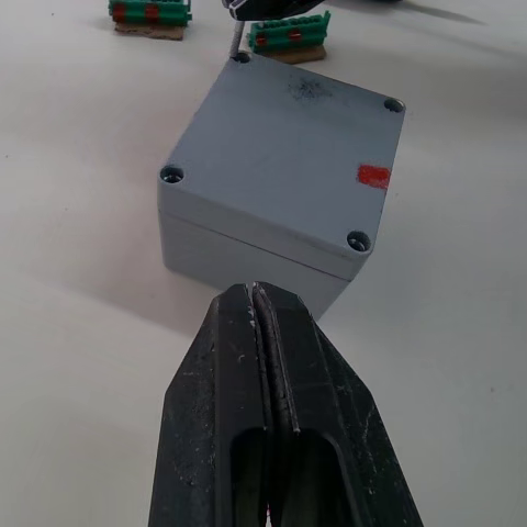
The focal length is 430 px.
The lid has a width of 2.7 inches.
